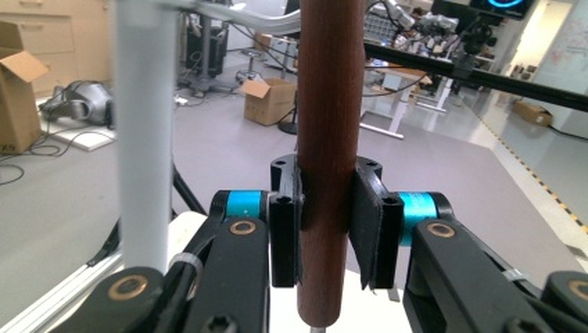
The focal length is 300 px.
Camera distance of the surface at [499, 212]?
2303mm.
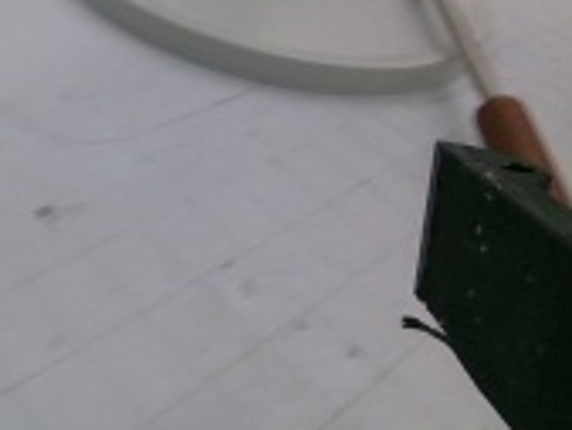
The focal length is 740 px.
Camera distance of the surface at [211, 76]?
275mm.
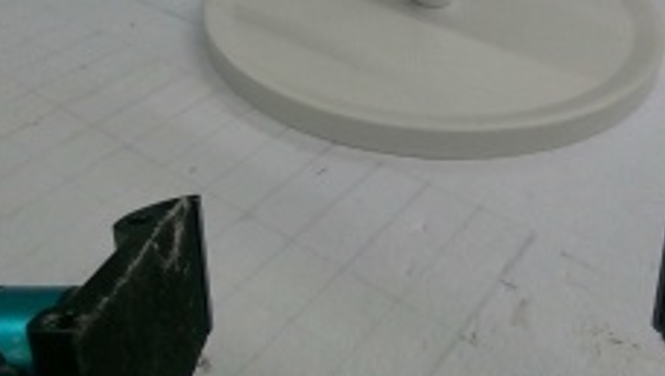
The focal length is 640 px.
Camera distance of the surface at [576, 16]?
282mm.
